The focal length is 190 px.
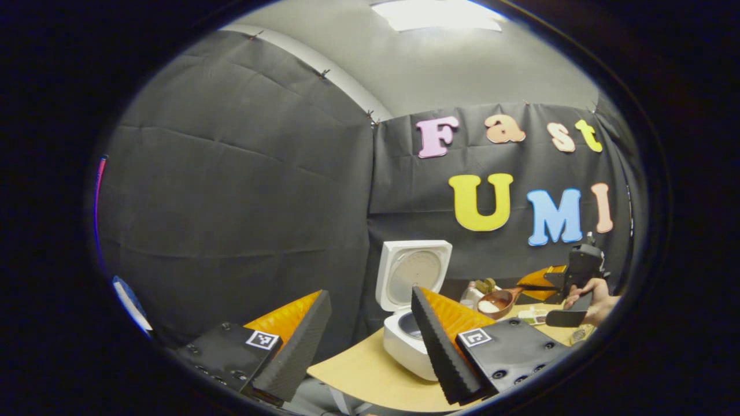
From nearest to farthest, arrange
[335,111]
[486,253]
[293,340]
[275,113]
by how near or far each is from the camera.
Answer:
[293,340]
[275,113]
[486,253]
[335,111]

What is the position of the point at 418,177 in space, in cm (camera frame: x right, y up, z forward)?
(29.7, 23.8, 111.5)

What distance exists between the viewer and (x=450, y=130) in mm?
1054

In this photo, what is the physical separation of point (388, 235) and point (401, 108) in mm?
2933

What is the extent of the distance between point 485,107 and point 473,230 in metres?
0.99

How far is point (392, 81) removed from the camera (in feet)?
7.26

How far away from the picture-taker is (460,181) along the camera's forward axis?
3.093 feet

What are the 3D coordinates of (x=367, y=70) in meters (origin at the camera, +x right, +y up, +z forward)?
(-0.061, 2.396, 2.027)

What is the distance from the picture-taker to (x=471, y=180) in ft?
2.97

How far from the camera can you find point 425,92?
2.26 meters

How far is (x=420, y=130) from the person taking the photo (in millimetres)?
1187

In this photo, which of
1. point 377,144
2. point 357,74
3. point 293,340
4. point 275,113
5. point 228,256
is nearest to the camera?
point 293,340

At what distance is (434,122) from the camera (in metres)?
1.14

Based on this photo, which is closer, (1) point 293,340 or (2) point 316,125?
(1) point 293,340

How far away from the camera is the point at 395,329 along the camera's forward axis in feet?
1.44

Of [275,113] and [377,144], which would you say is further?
[377,144]

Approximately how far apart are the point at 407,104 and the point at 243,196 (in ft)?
10.55

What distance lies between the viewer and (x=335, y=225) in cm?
97.0

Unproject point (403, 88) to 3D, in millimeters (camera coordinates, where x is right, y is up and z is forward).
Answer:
(510, 2219, 2329)

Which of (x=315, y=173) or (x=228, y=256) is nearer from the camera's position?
(x=228, y=256)

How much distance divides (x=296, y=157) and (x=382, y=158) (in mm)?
726

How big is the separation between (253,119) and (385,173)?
93.2cm

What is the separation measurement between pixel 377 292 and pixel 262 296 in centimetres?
44.2
